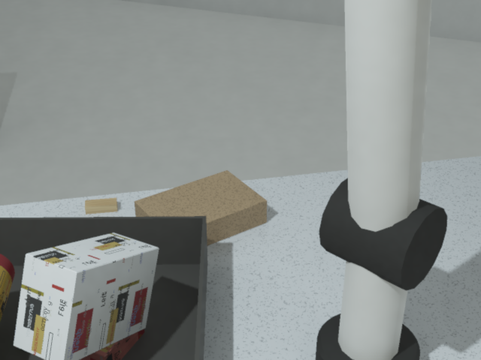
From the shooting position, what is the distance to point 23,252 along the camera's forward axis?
2.888ft

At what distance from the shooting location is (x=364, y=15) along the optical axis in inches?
19.50

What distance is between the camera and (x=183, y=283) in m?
0.860

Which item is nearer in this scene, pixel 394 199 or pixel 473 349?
pixel 394 199

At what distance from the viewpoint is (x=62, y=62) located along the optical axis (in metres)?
3.428

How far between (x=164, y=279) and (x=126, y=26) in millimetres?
3232

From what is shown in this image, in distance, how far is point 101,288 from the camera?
2.156 feet

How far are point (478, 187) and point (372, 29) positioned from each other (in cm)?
63.5

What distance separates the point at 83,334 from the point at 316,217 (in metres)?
0.439

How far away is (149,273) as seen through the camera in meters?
0.732

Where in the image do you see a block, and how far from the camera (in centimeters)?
(101, 205), 99.5 centimeters

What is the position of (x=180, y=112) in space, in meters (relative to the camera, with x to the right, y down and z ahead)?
(-0.253, -0.285, 2.936)

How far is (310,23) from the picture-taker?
394.3cm

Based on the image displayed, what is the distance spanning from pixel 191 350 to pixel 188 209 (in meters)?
0.230

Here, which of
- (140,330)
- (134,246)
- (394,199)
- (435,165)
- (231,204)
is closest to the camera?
(394,199)

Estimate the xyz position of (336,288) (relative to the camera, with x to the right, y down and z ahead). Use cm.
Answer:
(11.9, 13.4, 85.8)

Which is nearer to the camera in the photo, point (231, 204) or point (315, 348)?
point (315, 348)

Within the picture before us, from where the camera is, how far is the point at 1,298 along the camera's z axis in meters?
0.722
